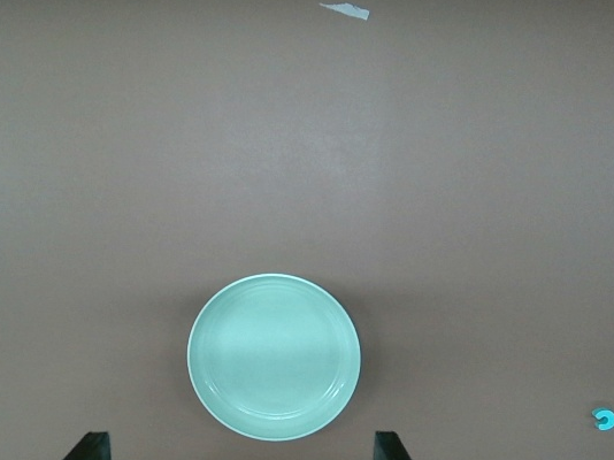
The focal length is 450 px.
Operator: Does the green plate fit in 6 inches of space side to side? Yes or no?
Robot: No.
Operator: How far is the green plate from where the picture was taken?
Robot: Approx. 20.6 inches.
